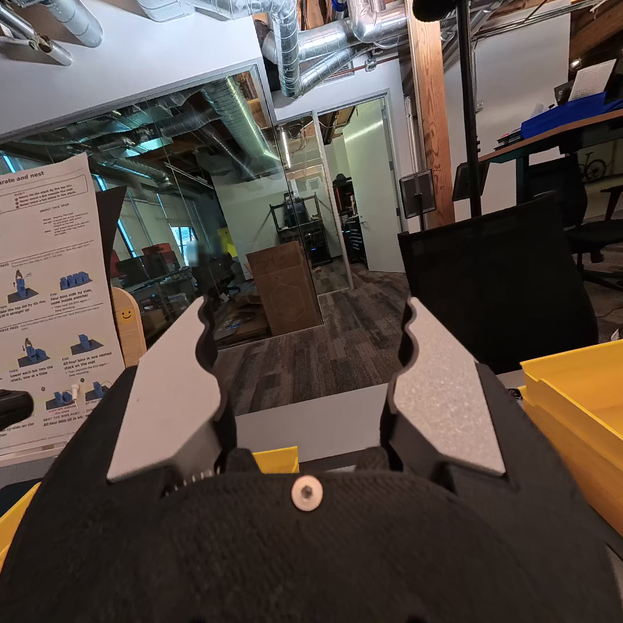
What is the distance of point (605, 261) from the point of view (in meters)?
2.581

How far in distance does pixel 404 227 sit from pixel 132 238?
191.70 inches

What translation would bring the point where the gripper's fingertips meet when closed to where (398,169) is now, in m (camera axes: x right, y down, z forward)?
(1.192, -1.927, 3.419)

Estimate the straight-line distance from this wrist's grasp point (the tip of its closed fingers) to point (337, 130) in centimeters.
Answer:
523.2

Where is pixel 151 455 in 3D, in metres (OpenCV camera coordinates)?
(-0.037, 0.033, 0.060)

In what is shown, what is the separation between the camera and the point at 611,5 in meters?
3.828

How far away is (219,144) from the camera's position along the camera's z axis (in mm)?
4608

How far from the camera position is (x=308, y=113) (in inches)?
131.69

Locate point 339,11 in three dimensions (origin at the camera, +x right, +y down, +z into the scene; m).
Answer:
(0.285, -3.011, 2.621)

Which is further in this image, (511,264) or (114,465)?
(511,264)

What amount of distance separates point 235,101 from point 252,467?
4.506 metres

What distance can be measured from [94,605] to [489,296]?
81.0cm

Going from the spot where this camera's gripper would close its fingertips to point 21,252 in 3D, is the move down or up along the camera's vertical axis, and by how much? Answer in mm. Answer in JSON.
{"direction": "up", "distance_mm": 79}

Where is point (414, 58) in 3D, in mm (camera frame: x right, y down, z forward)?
(862, -2120, 2188)

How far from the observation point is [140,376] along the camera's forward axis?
0.081 meters

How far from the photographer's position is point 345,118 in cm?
404.5

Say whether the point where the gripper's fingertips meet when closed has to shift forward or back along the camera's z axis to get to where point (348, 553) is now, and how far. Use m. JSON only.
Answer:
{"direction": "back", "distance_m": 0.110}

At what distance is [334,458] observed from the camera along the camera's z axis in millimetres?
418

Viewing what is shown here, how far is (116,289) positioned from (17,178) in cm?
25.3

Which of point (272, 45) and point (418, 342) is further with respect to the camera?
point (272, 45)

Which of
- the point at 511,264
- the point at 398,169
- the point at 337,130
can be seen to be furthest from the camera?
the point at 337,130

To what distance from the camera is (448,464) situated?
0.194 ft

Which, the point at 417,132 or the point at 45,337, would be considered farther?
the point at 417,132

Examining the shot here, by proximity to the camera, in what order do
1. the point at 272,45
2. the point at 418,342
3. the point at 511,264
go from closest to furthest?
the point at 418,342 < the point at 511,264 < the point at 272,45

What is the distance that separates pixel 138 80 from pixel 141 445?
3.133 meters

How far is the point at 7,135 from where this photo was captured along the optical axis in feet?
7.340

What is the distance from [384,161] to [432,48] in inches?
62.60
